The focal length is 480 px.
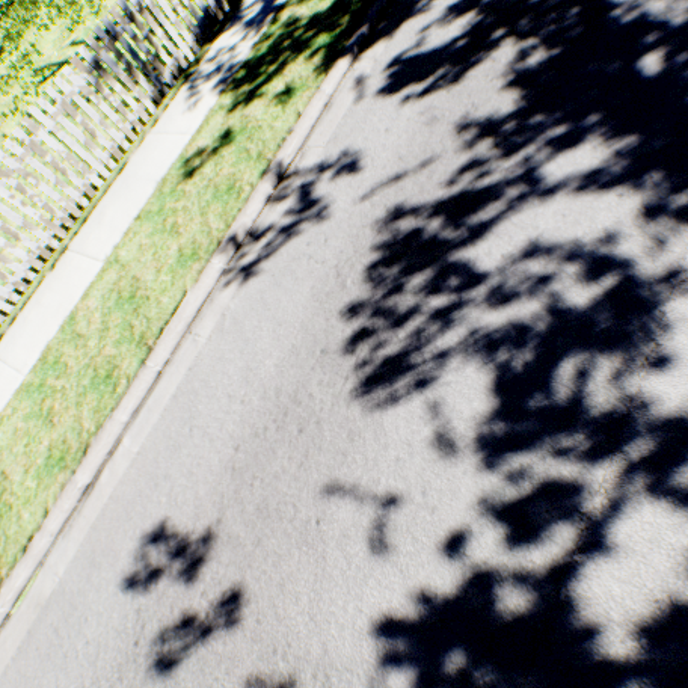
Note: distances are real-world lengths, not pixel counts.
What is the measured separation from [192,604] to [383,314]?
2.89m

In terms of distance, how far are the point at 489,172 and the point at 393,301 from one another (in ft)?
5.03

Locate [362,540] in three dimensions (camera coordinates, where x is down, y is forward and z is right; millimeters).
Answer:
(1453, 3459, 150)

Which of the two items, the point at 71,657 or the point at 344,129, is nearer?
the point at 71,657

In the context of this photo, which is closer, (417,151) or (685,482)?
(685,482)

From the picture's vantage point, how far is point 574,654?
257cm

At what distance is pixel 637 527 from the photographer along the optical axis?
2.71m

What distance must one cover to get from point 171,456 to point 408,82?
490 cm

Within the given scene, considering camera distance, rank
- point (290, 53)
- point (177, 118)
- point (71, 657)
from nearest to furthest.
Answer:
point (71, 657) < point (290, 53) < point (177, 118)

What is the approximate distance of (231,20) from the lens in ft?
28.1

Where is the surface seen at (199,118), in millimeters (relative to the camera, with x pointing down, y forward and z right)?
(-3281, 7475, -2076)

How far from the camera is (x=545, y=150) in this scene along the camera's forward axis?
4.36 meters

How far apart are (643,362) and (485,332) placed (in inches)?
44.6

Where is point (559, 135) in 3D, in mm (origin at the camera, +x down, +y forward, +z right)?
(-1879, 4371, 1964)

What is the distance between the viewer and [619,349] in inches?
128

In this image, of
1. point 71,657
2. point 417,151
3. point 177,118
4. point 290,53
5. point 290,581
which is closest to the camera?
point 290,581

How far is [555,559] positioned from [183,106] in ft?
26.4

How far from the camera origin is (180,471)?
460 centimetres

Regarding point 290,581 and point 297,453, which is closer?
point 290,581

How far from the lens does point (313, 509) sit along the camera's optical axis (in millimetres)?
3767

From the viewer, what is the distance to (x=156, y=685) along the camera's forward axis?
3.69 metres

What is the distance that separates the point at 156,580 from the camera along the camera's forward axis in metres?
4.15

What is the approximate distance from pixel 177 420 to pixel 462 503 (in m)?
3.03
